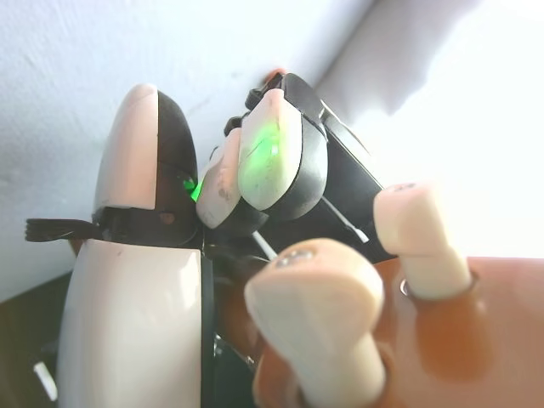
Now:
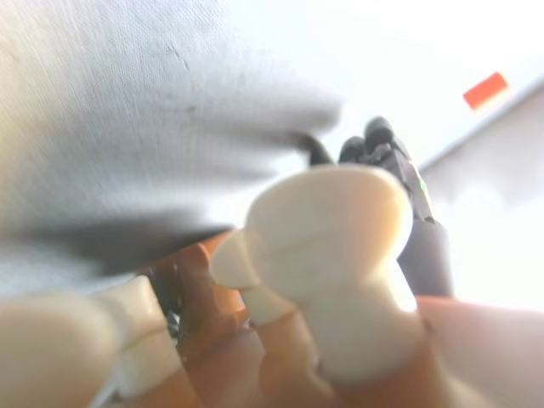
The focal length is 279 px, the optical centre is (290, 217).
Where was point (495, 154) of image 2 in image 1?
[377, 47]
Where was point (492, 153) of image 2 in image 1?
[374, 46]
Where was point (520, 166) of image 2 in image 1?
[398, 55]
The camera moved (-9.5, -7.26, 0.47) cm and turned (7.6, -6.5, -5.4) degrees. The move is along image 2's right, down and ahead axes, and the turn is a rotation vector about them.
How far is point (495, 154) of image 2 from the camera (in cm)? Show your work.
In image 1: (377, 47)
Lens distortion: small
Without the rotation = (377, 47) rotated by (-7.6, 6.5, 5.4) degrees = (420, 98)
Shift in x = 420 - 495 = -75 px
Pixels from centre = 420 - 290 = 130 px
Depth = (focal length * move right - pixels from centre * move ahead) / shift = (279 * (-9.5) - 130 * 0.47) / (-75) = (-2650.5 - 61.1) / (-75) = -2711.6 / (-75) = 36.2 cm
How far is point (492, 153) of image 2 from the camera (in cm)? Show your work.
In image 1: (374, 46)
Lens distortion: small
Without the rotation = (374, 46) rotated by (-7.6, 6.5, 5.4) degrees = (417, 97)
Shift in x = 417 - 492 = -75 px
Pixels from centre = 417 - 290 = 127 px
Depth = (focal length * move right - pixels from centre * move ahead) / shift = (279 * (-9.5) - 127 * 0.47) / (-75) = (-2650.5 - 59.69) / (-75) = -2710.19 / (-75) = 36.1 cm
